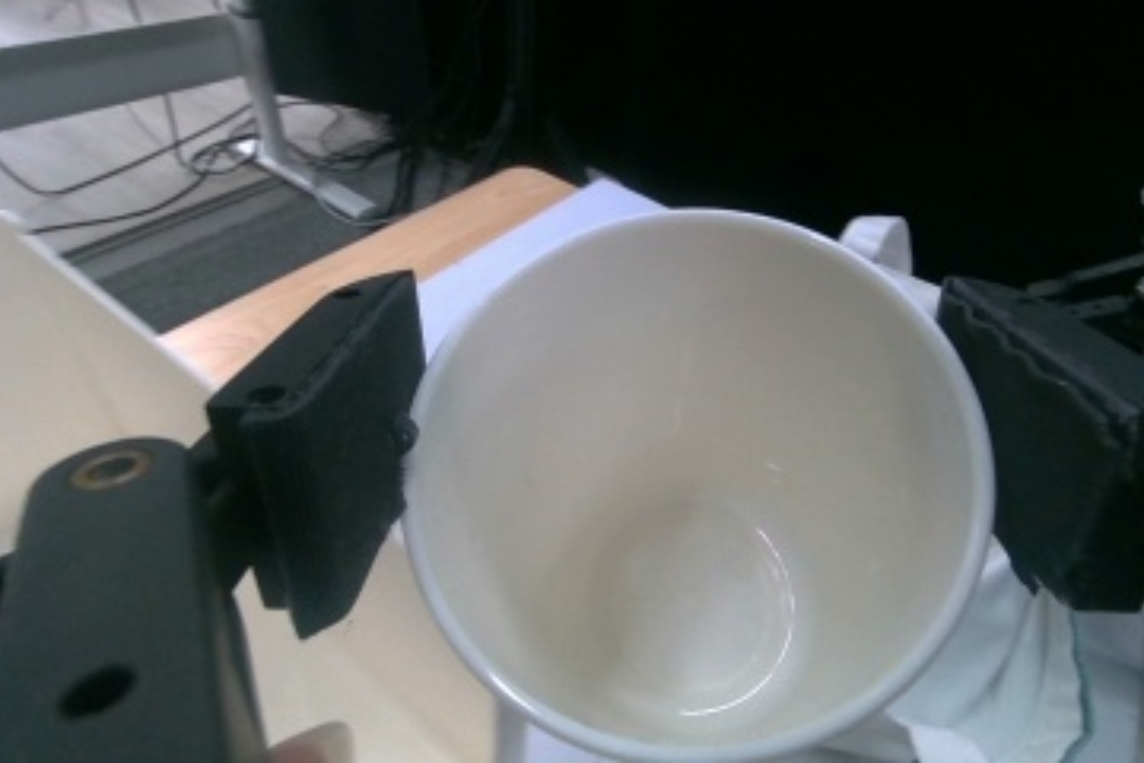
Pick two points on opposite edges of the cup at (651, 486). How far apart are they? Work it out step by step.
Actual size: about 7.6 cm
Edges: (408, 486), (989, 486)
Size in the image = 989 - 408 = 581 px
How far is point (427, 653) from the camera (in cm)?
23.9
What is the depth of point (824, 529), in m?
0.11
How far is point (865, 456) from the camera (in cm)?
10.5
